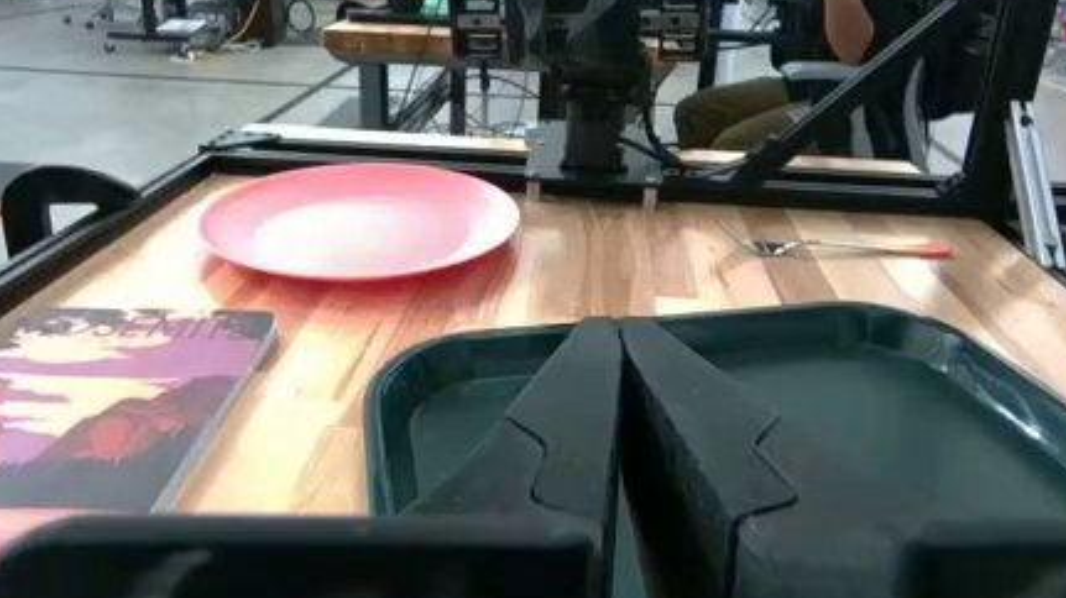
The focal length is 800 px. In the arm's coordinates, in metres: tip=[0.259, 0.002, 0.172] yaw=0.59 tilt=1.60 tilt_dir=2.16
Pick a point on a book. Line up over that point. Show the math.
Book: pixel (53, 428)
Going straight down, the gripper lands: below the image
Error right in the image ≈ -0.246 m
Error up in the image ≈ 0.235 m
Image right, in the arm's axes = (cos(yaw), sin(yaw)) = (cos(0.59), sin(0.59)) = (0.831, 0.556)
Image up, in the arm's axes = (-sin(yaw), cos(yaw)) = (-0.556, 0.831)
Move = error right · image right + error up · image up = -0.246 · (0.831, 0.556) + 0.235 · (-0.556, 0.831) = (-0.335, 0.059) m
Target = tip + move = (0.259, 0.002) + (-0.335, 0.059) = (-0.076, 0.061) m
Length of the move = √((-0.335)² + 0.059²) = 0.340 m
Lined up before moving (within 0.02 m)? 0.340 ≥ 0.02, so no
